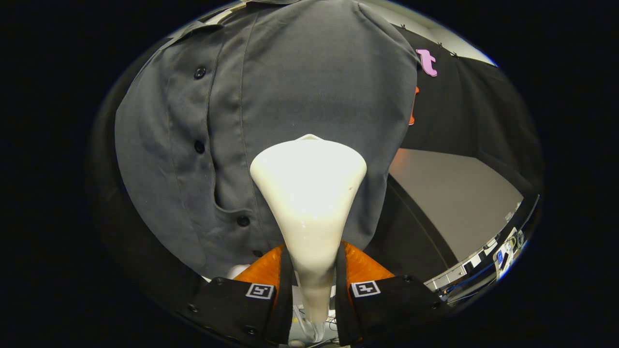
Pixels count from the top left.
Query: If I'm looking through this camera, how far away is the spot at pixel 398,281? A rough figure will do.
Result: Around 6cm.
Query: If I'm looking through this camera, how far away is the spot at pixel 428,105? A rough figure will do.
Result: Around 74cm.
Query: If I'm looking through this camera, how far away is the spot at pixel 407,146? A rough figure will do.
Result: Around 93cm.
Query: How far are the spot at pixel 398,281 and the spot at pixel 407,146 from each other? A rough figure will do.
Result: Estimated: 110cm.
